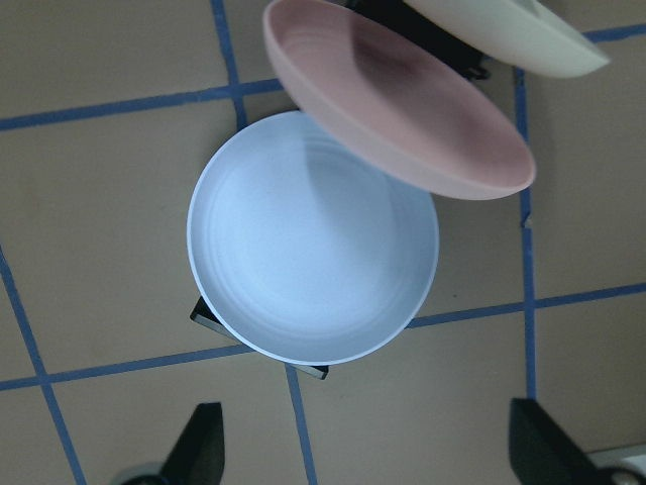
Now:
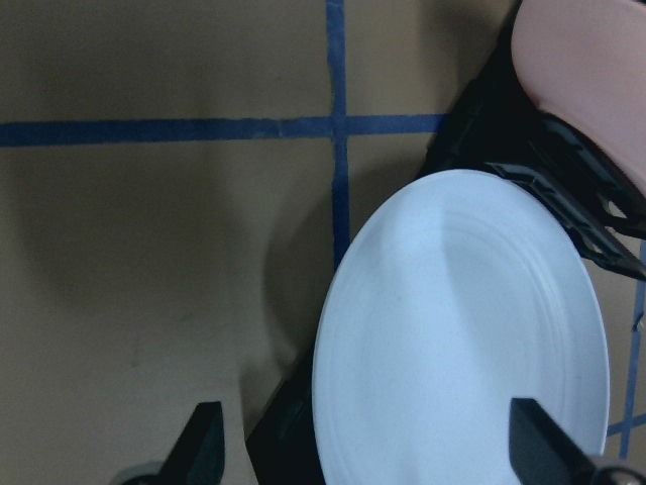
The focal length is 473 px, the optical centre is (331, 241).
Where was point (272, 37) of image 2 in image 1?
[186, 45]
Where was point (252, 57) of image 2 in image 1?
[177, 58]
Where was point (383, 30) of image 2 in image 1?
[253, 27]
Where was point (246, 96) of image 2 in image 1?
[177, 80]
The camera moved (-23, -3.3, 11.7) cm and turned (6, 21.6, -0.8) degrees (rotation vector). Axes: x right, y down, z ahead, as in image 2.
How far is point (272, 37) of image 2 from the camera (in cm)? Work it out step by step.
In image 1: (186, 45)
Lens distortion: small
With the camera's turn undone = (186, 45) rotated by (-6, -21.6, 0.8) degrees = (-32, 63)
Disparity in x = -32 − 272 = -304 px
Pixels from centre = -32 − 331 = -363 px
Depth = (focal length × move right − pixels from centre × move ahead) ÷ disparity = (473 × (-23) − (-363) × 11.7) ÷ (-304) = (-10879 − (-4247.1)) ÷ (-304) = -6631.9 ÷ (-304) = 21.8 cm
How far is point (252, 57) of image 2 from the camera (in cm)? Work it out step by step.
In image 1: (177, 58)
Lens distortion: small
With the camera's turn undone = (177, 58) rotated by (-6, -21.6, 0.8) degrees = (-46, 75)
Disparity in x = -46 − 252 = -298 px
Pixels from centre = -46 − 331 = -377 px
Depth = (focal length × move right − pixels from centre × move ahead) ÷ disparity = (473 × (-23) − (-377) × 11.7) ÷ (-298) = (-10879 − (-4410.9)) ÷ (-298) = -6468.1 ÷ (-298) = 21.7 cm
